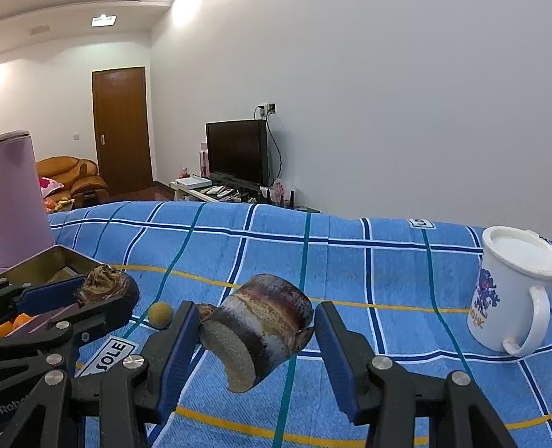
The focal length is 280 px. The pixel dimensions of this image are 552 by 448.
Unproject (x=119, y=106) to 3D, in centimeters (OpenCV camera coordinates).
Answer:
(-233.6, -182.3, 352.8)

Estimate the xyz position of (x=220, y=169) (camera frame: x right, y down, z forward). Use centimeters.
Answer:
(-43.4, -43.6, 217.3)

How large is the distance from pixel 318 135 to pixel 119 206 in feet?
4.289

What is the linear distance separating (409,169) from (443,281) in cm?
102.0

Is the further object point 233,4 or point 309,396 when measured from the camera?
point 233,4

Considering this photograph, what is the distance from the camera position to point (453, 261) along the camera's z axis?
0.287 meters

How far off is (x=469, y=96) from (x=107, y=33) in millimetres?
4706

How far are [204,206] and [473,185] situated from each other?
1068mm

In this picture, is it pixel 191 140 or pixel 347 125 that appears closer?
pixel 347 125

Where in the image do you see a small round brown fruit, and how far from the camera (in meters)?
[160, 316], 0.236 meters

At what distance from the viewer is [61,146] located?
10.169ft

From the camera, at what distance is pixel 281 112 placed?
67.67 inches

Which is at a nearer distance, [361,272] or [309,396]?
[309,396]

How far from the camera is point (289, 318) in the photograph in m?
0.107

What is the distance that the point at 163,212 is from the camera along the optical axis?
0.401m

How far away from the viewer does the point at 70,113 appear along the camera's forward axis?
3.073 m

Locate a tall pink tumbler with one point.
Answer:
[9,213]

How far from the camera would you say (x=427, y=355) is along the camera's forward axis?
0.635ft

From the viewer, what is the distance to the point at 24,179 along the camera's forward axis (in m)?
0.310

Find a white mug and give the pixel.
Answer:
[512, 291]
